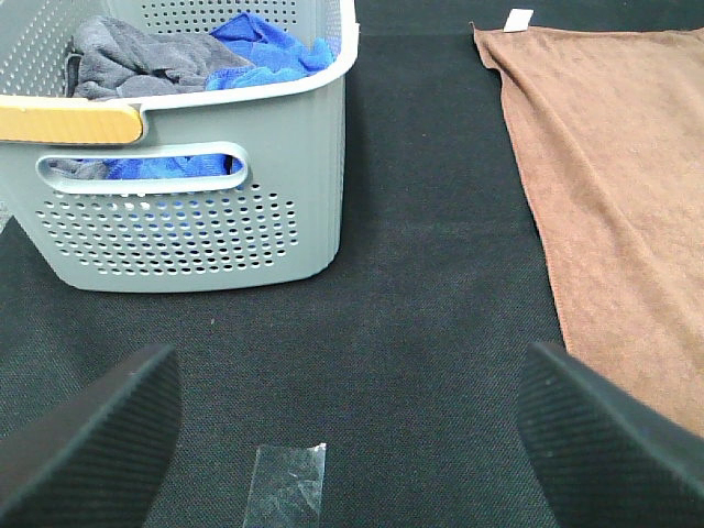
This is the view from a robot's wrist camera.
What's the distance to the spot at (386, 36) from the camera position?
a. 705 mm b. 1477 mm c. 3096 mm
a
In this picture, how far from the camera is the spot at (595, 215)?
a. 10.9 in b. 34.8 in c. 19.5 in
c
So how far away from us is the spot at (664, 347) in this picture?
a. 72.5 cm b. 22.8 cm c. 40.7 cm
c
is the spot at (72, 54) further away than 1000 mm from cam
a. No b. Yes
a
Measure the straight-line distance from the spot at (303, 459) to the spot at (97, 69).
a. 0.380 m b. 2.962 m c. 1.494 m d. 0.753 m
a
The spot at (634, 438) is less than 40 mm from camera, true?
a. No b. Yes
a
